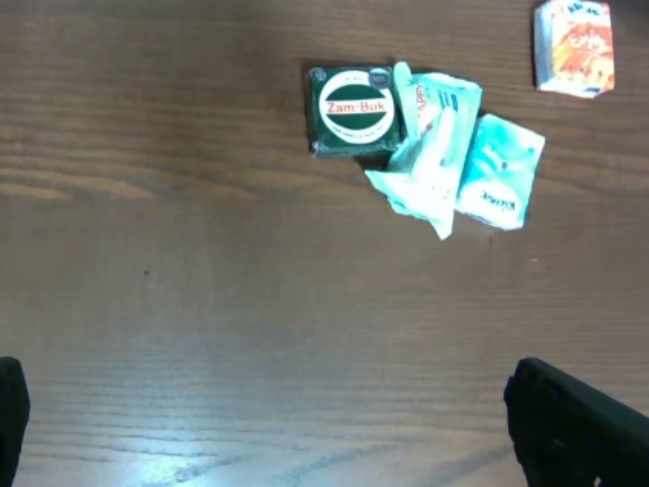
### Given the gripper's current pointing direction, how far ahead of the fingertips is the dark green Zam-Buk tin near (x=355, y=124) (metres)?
0.281 metres

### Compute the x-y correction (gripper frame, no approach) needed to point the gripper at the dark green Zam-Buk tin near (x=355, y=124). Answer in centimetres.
6.8 centimetres right, then 2.9 centimetres down

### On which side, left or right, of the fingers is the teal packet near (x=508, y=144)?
right

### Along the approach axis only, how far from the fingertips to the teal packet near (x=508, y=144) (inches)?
11.0 inches

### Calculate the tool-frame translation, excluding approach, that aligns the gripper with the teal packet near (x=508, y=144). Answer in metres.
0.182 metres right, then 0.043 metres down

